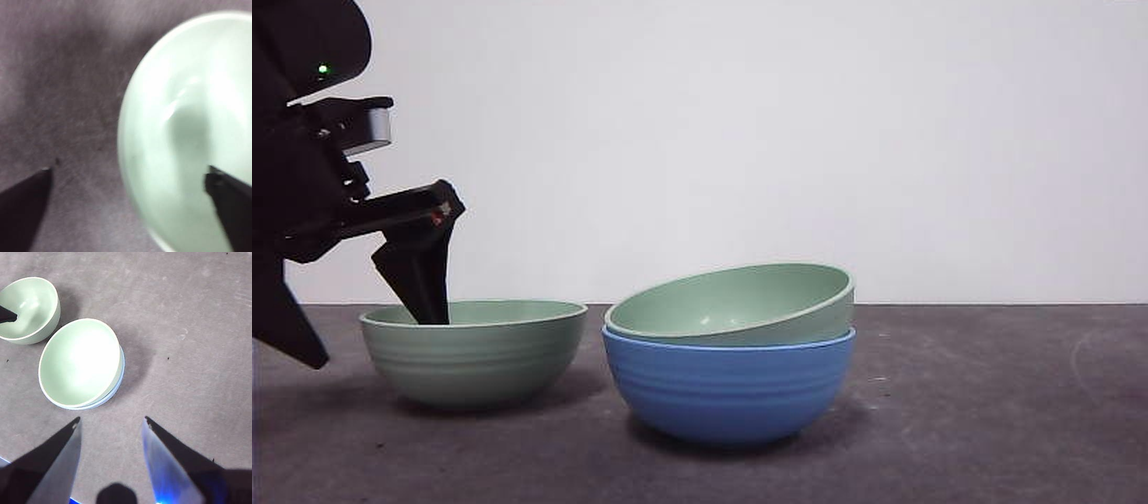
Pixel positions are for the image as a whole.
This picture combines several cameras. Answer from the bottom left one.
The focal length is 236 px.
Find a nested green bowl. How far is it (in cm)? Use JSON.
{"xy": [80, 362], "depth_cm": 40.9}
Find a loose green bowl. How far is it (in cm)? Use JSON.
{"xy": [27, 310], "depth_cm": 48.0}
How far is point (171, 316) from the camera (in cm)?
41.6
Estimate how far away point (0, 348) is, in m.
0.471
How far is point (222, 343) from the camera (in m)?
0.379
